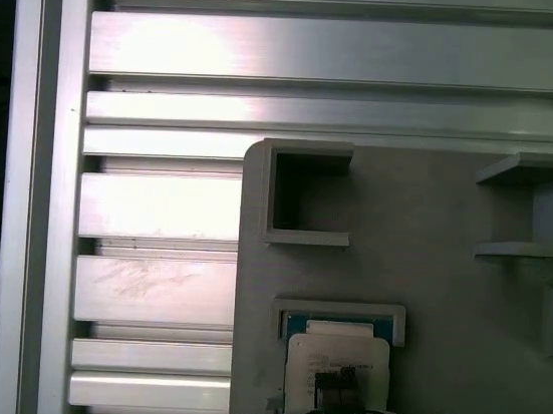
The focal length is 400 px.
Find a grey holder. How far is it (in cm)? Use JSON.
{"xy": [548, 214], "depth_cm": 17.1}
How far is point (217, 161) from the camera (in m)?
0.192
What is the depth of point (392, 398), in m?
0.180
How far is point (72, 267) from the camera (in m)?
0.189
